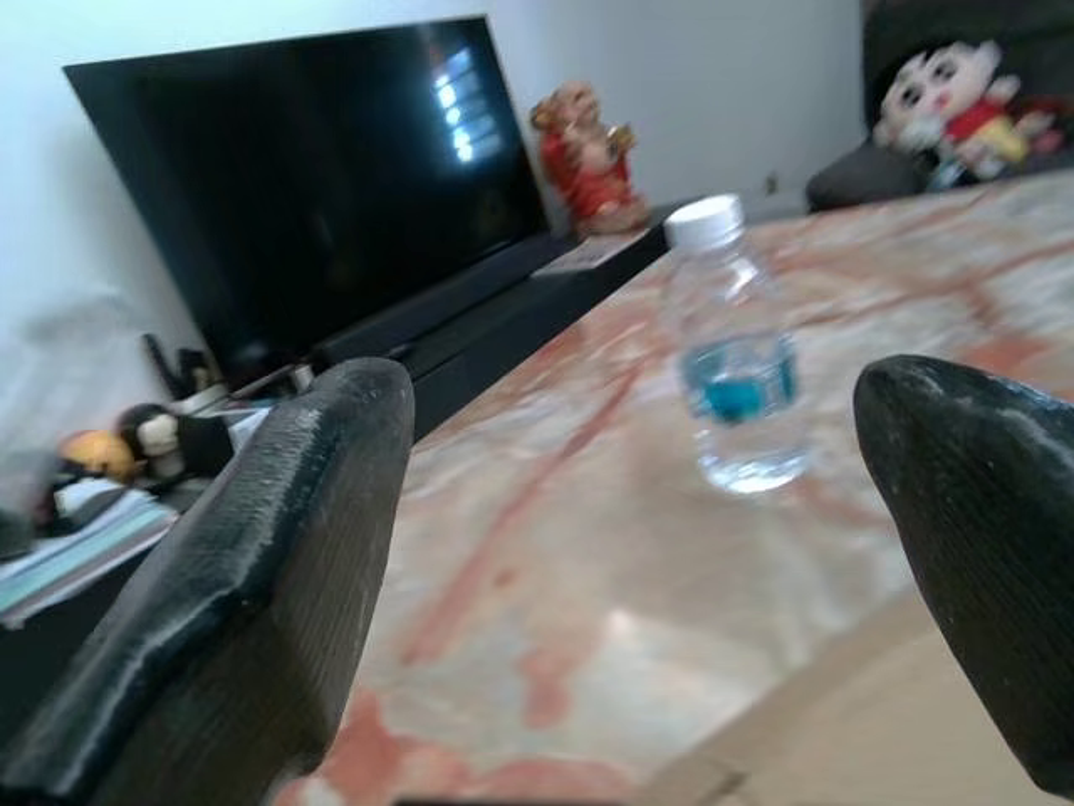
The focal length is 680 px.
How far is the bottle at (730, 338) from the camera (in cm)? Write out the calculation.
Real size ≈ 13.5 cm
Edges: (699, 202), (766, 489)
Size in pixels = √((766 - 699)² + (489 - 202)²) = 295 px
Distance = focal length · real size / size in pixels = 680 · 13.5 / 295 = 31.1 cm
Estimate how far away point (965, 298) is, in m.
0.441
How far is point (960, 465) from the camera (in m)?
0.074
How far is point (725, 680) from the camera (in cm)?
23.0
